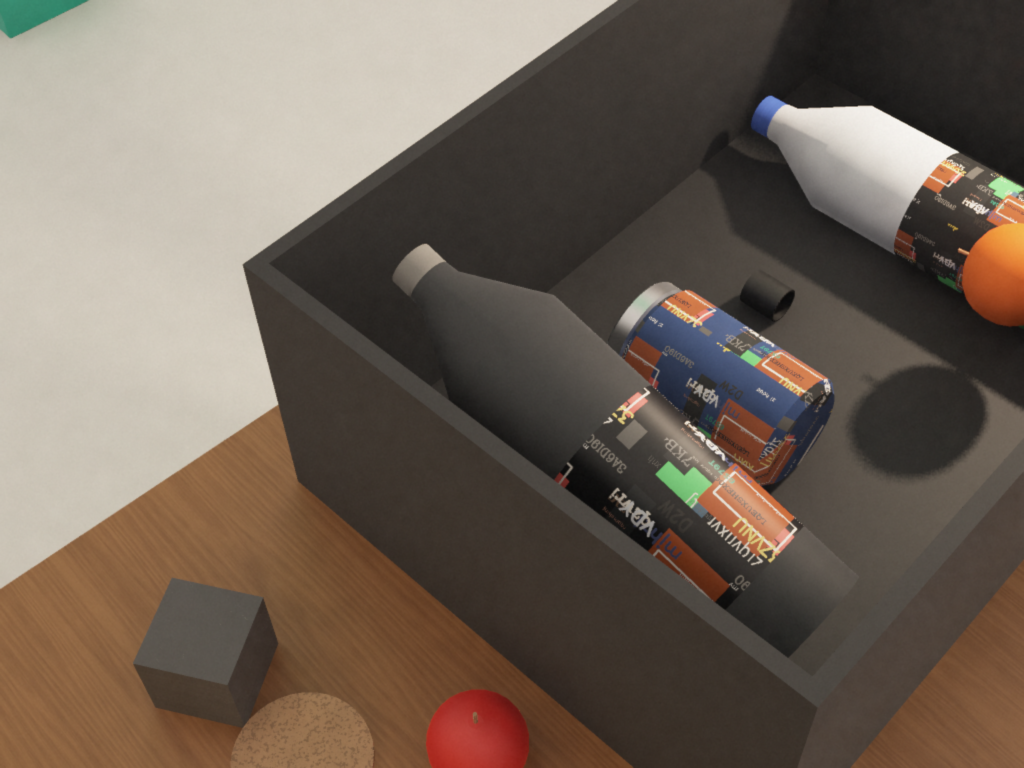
[request] camera to the bottle at (892,183) distance pls
A. 62.6 centimetres
B. 102.6 centimetres
[reply] B
[request] Work out how far the cube at (207,652) is from the camera's viewpoint.
A. 240.8 centimetres
B. 140.9 centimetres
C. 82.4 centimetres
D. 411.5 centimetres
[reply] C
[request] Depth-wise, the point at (586,258) or the jar at (725,379): which comes first?
A. the jar at (725,379)
B. the point at (586,258)
[reply] A
